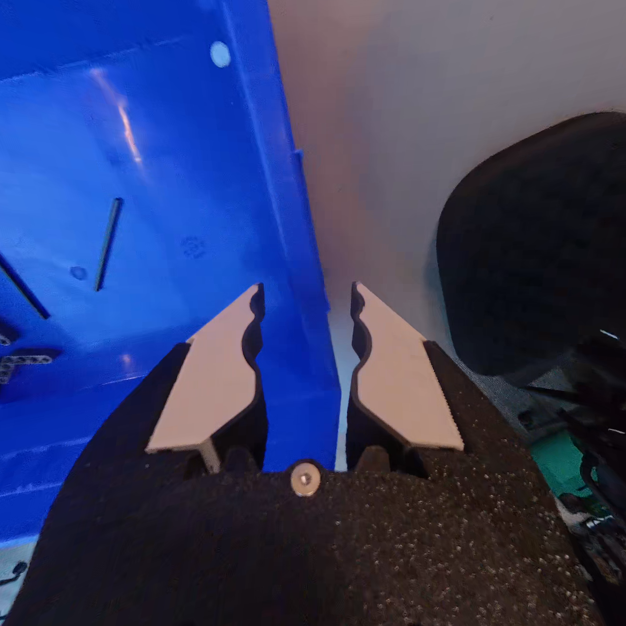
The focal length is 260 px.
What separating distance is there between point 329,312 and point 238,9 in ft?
0.52

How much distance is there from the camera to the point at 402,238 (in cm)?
17.9

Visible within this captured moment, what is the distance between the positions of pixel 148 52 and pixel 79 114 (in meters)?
0.05

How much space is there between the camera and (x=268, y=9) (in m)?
0.09

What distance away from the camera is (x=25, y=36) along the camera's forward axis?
10.8cm

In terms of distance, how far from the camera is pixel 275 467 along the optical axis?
0.468 ft

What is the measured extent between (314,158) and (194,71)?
0.07m

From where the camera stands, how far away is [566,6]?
127 millimetres

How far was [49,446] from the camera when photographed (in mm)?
177

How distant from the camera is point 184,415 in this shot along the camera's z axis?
6.8cm

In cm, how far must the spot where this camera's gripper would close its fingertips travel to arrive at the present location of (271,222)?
5.1

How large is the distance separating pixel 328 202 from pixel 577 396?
62.80 inches

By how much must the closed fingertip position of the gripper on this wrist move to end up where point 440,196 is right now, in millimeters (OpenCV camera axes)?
(81, -60, 14)

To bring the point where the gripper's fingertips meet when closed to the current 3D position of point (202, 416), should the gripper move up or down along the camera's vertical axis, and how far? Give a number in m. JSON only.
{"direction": "down", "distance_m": 0.041}

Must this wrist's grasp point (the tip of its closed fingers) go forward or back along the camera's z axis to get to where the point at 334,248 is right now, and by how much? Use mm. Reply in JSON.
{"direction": "forward", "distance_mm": 26}

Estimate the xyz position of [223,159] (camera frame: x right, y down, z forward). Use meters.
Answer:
(-0.050, -0.085, 0.146)

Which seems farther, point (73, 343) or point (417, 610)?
point (73, 343)

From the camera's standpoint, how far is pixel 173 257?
0.559 feet

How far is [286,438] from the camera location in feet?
0.51

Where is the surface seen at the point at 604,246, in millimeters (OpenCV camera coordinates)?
(192, -44, 173)

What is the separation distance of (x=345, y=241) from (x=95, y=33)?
150 millimetres

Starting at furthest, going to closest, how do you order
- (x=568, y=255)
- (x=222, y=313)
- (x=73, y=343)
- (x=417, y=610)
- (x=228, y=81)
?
1. (x=73, y=343)
2. (x=568, y=255)
3. (x=228, y=81)
4. (x=222, y=313)
5. (x=417, y=610)

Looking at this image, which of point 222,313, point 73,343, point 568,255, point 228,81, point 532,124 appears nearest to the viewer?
point 222,313

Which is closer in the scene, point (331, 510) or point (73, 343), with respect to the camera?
point (331, 510)

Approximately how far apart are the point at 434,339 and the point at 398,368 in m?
0.16

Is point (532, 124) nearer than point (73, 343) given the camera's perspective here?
Yes

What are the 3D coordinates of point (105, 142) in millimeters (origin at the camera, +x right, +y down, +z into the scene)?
(-108, -89, 137)
